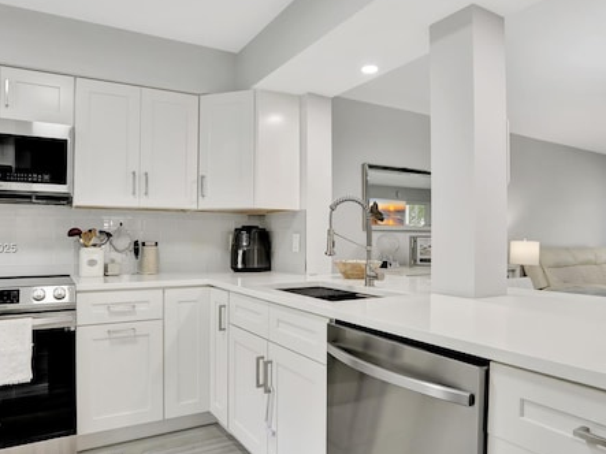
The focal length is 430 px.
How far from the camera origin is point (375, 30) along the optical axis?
2124 millimetres

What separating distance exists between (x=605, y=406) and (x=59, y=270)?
2844mm

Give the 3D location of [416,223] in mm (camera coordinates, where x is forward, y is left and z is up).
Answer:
(4279, -1088, 25)

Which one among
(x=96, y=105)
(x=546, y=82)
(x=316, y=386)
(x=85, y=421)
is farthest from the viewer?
(x=546, y=82)

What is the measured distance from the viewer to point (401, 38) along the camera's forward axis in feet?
7.22

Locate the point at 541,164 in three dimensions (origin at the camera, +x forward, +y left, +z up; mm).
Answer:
(6016, -3147, 813)

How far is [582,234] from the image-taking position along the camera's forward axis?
6726 mm

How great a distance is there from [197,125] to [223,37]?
597 mm

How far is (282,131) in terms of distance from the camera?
3009mm

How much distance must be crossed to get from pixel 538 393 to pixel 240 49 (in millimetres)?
2864

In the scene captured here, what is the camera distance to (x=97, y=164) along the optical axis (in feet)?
8.54

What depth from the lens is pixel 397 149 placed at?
4.25m

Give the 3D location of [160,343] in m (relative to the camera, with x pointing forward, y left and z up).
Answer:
(2.41, 0.82, -0.67)

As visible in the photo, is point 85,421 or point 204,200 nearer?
point 85,421

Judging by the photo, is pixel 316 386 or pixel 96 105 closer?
pixel 316 386

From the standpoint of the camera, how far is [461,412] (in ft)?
3.51

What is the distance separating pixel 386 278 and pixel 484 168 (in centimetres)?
104

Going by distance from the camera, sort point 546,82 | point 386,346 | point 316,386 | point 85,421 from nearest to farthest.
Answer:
1. point 386,346
2. point 316,386
3. point 85,421
4. point 546,82

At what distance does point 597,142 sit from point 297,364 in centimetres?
631

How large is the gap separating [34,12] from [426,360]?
2840mm

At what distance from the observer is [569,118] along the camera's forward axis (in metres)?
4.97

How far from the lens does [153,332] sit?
239 cm

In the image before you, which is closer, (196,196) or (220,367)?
(220,367)
